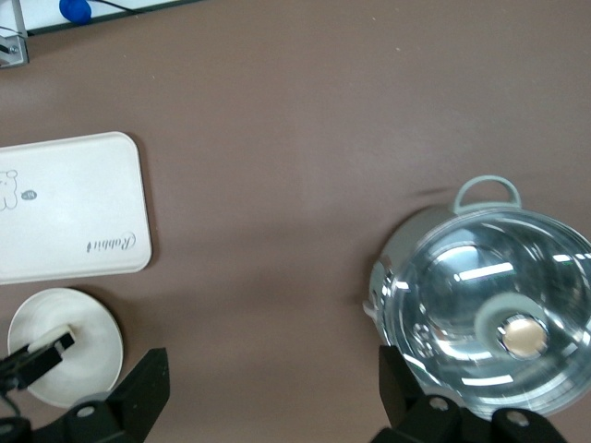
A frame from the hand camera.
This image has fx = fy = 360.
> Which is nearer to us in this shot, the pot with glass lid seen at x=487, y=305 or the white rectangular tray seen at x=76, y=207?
The pot with glass lid
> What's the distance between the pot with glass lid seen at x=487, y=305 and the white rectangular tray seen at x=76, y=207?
0.599 metres
